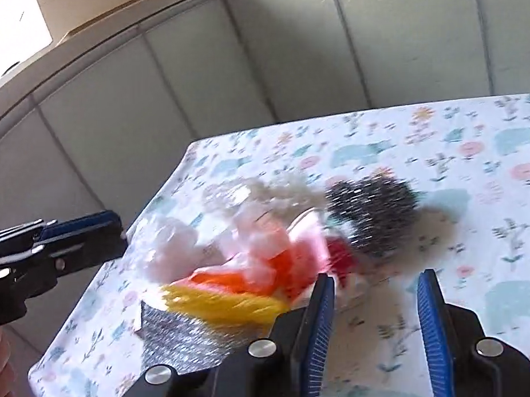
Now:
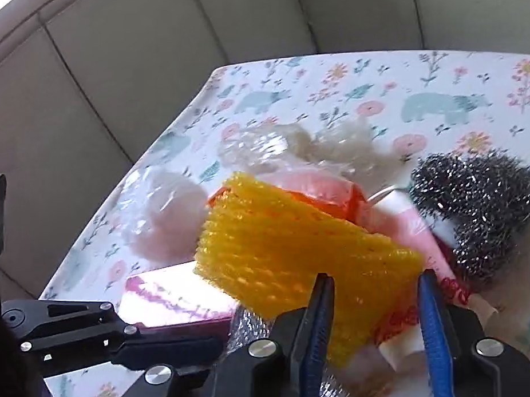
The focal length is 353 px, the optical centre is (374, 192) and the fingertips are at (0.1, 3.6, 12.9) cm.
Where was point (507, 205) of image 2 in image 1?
[394, 211]
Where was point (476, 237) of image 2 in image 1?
[372, 233]
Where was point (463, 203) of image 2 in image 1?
[361, 213]
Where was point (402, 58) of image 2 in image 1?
[332, 121]
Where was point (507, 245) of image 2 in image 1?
[397, 235]
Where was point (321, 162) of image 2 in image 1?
[272, 200]
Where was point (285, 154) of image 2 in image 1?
[249, 198]
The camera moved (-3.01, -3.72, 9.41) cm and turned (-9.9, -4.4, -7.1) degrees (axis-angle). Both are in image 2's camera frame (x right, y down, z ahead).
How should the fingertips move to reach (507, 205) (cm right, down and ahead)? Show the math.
Same point in image 1: (394, 211)
Lens distortion: too large to triangulate
Depth ≈ 14.7 cm
Right of the camera ≈ 5.8 cm
Down from the camera ≈ 0.5 cm
Offset = (right, down, depth) - fingertips = (5.8, 0.5, 14.7) - (0.1, 3.6, 12.9) = (5.7, -3.1, 1.8) cm
Would closing now pinch that exact spot? no
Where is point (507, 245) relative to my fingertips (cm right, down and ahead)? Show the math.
Same point in image 1: (397, 235)
Lens distortion: too large to triangulate
Depth ≈ 14.8 cm
Right of the camera ≈ 5.9 cm
Down from the camera ≈ 2.4 cm
Offset = (right, down, depth) - fingertips = (5.9, 2.4, 14.8) - (0.1, 3.6, 12.9) = (5.8, -1.2, 1.9) cm
Would closing now pinch that exact spot? no
